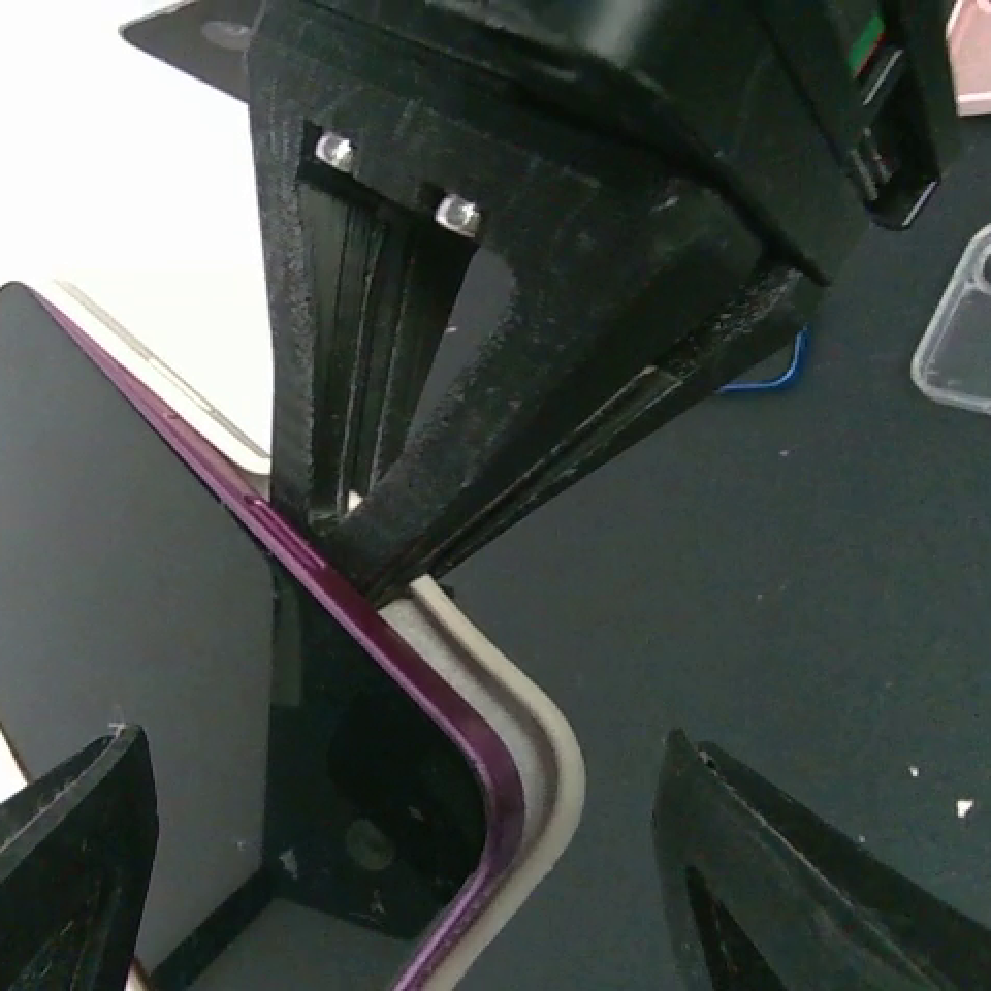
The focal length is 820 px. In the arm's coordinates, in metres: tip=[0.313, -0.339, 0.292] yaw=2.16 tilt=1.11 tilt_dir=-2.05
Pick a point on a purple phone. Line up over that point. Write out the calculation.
Purple phone: at (106, 577)
Spot straight below the gripper: (406, 781)
Gap right in the picture ≈ -0.052 m
Gap up in the picture ≈ 0.034 m
Picture right, in the arm's axes = (cos(yaw), sin(yaw)) = (cos(2.16), sin(2.16)) = (-0.556, 0.831)
Picture up, in the arm's axes = (-sin(yaw), cos(yaw)) = (-0.831, -0.556)
Move = gap right * picture right + gap up * picture up = -0.052 * (-0.556, 0.831) + 0.034 * (-0.831, -0.556) = (0.001, -0.062) m
New position = tip + move = (0.313, -0.339) + (0.001, -0.062) = (0.314, -0.401) m
Length of the move = sqrt(0.001^2 + (-0.062)^2) = 0.062 m
Lined up to begin with (within 0.02 m)? 0.062 >= 0.02, so no
